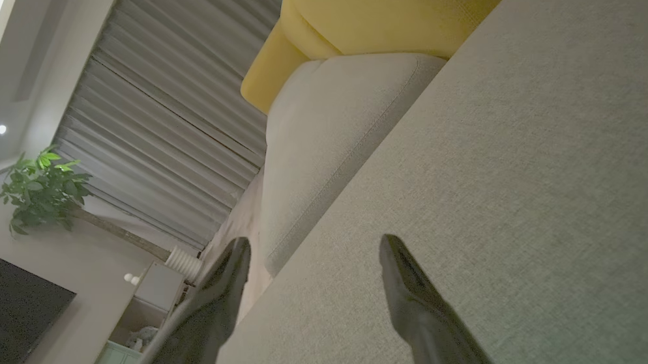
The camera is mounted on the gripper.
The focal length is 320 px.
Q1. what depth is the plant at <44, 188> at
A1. 8.8 feet

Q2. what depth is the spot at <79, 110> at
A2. 11.1 feet

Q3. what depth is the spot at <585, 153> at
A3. 0.6 feet

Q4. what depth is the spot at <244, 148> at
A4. 12.2 feet

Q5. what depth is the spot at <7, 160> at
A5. 10.5 feet

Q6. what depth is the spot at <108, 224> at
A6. 10.2 feet

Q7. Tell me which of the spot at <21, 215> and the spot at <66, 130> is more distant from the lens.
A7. the spot at <66, 130>

